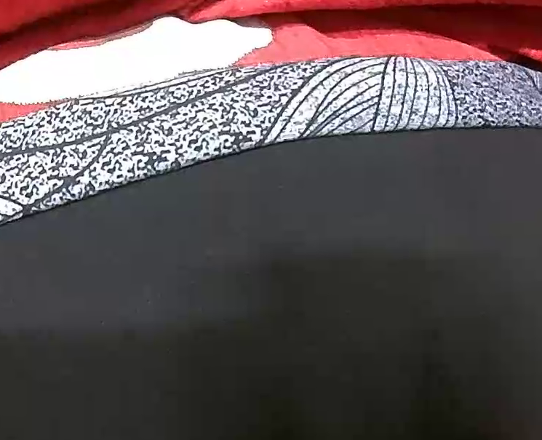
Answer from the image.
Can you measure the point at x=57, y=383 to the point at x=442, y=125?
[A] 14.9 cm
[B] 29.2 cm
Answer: A
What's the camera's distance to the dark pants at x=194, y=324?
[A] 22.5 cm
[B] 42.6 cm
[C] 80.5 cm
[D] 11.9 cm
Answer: D
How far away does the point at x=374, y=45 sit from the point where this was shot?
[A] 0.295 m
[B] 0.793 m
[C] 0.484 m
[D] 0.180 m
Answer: D
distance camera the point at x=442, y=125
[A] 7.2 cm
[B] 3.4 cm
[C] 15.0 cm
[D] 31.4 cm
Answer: C
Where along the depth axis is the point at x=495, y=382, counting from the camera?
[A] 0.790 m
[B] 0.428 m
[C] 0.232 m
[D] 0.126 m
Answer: D
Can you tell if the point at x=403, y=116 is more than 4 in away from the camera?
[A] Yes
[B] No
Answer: A
